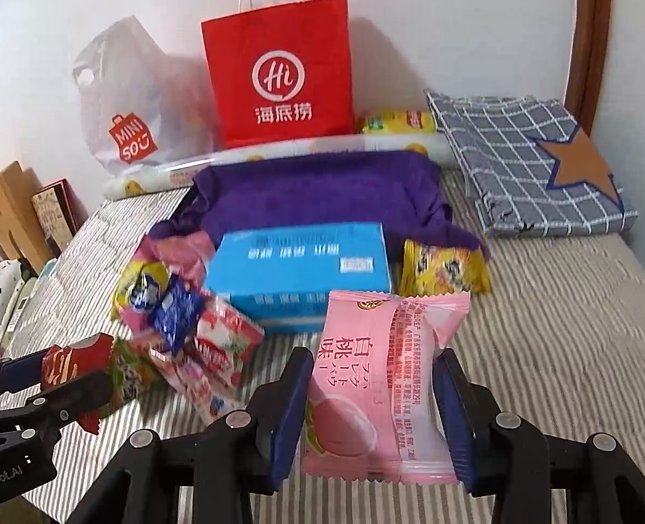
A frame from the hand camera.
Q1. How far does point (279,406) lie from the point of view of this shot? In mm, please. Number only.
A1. 79

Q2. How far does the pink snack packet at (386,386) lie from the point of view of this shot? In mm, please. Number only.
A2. 92

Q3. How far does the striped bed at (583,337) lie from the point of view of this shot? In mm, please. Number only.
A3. 233

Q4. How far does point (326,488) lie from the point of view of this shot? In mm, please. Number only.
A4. 188

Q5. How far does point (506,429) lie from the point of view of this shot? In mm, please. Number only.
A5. 61

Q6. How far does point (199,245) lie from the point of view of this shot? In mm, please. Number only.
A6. 314

